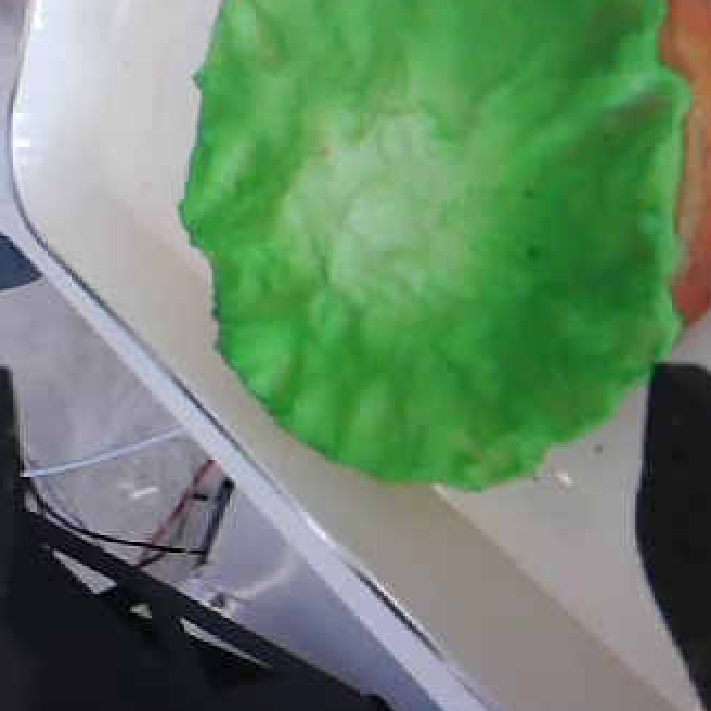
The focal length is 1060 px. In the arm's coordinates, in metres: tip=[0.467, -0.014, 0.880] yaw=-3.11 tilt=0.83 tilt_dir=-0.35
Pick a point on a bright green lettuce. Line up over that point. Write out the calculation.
Bright green lettuce: at (428, 209)
Spot straight below the gripper: (601, 353)
Offset right in the image ≈ -0.035 m
Offset up in the image ≈ 0.021 m
Image right, in the arm's axes = (cos(yaw), sin(yaw)) = (cos(-3.11), sin(-3.11)) = (-1.000, -0.032)
Image up, in the arm's axes = (-sin(yaw), cos(yaw)) = (0.032, -1.000)
Move = offset right * image right + offset up * image up = -0.035 * (-1.000, -0.032) + 0.021 * (0.032, -1.000) = (0.036, -0.020) m
New position = tip + move = (0.467, -0.014) + (0.036, -0.020) = (0.503, -0.034) m
Distance to move = sqrt(0.036^2 + (-0.020)^2) = 0.041 m
Already lined up (within 0.02 m)? 0.041 >= 0.02, so no
